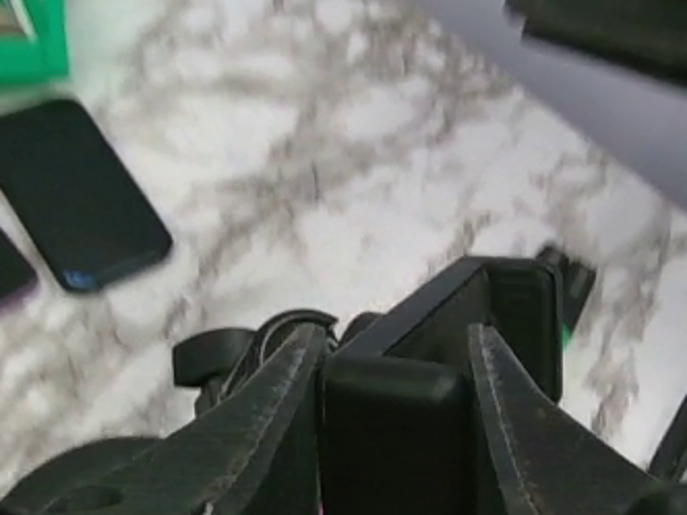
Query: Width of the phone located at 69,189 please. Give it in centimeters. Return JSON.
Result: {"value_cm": 7.6}
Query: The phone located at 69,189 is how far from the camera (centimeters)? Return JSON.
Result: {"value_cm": 53.0}
